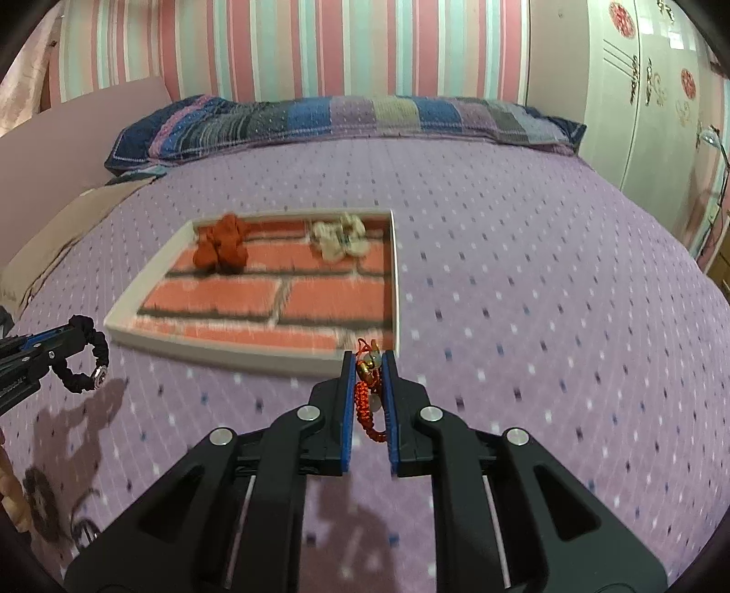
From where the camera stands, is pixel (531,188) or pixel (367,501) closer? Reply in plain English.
Pixel (367,501) is nearer the lens.
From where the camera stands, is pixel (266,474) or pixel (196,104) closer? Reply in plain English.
Pixel (266,474) is nearer the lens.
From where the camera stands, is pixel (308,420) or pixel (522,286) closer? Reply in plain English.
Pixel (308,420) is nearer the lens.
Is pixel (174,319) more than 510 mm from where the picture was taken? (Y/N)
N.
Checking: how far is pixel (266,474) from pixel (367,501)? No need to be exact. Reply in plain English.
Straight line: 143 mm.
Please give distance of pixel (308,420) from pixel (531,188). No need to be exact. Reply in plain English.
Best guess: 707 mm.
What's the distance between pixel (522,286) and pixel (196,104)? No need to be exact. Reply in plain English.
Around 1724 mm.
